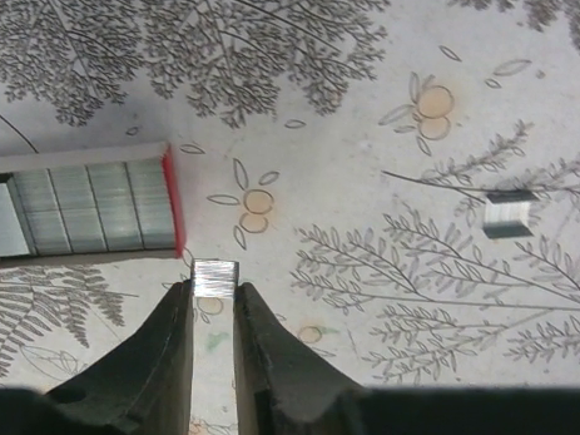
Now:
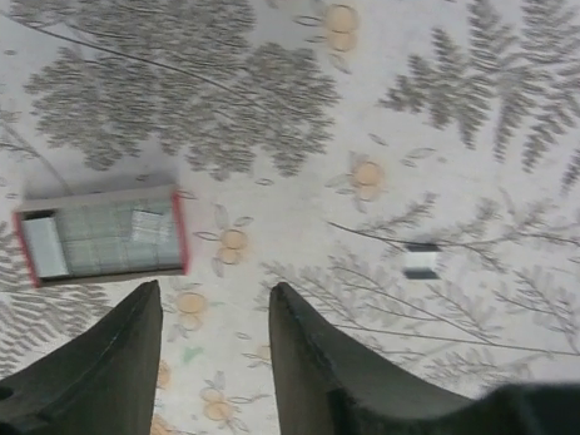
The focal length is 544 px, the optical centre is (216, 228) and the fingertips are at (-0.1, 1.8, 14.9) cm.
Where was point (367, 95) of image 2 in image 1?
out of view
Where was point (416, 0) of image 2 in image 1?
out of view
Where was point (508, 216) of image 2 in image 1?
out of view
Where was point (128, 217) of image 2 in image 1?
[107, 183]
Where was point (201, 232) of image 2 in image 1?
[215, 195]
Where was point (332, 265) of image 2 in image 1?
[388, 225]
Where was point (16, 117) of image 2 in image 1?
out of view
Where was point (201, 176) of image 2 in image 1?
[209, 122]
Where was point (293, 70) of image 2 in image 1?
out of view
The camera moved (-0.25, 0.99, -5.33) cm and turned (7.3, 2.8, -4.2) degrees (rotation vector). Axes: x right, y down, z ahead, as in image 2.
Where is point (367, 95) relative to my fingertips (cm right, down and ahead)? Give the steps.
Same point in image 1: out of view, so can't triangulate
Depth ≈ 20.6 cm
Right of the camera = (x − centre x) × depth / focal length = (367 − 216) × 20.6 / 544 = 5.7 cm
Down from the camera = (y − centre y) × depth / focal length = (95 − 228) × 20.6 / 544 = -5.0 cm
From the fingertips = (right, down, depth) − fingertips = (5.7, -5.0, 20.6) − (-0.1, 1.8, 14.9) = (5.8, -6.8, 5.7) cm
Between the fingers? no
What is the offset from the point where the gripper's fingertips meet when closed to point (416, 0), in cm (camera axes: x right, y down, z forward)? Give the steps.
Same point in image 1: out of view, so can't triangulate
Depth ≈ 19.3 cm
Right of the camera = (x − centre x) × depth / focal length = (416 − 216) × 19.3 / 544 = 7.1 cm
Down from the camera = (y − centre y) × depth / focal length = (0 − 228) × 19.3 / 544 = -8.1 cm
From the fingertips = (right, down, depth) − fingertips = (7.1, -8.1, 19.3) − (-0.1, 1.8, 14.9) = (7.2, -9.9, 4.4) cm
Between the fingers? no
